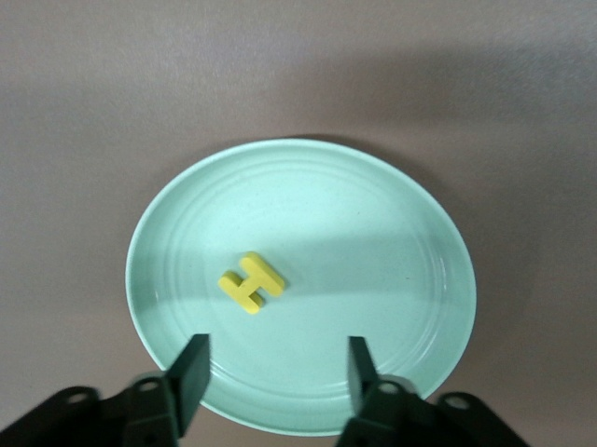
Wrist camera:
Q: displacement to the pale mint green round plate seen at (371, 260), fingertip origin, gripper axes
[meters]
A: 0.052 m to the right, 0.038 m up, 0.054 m forward.
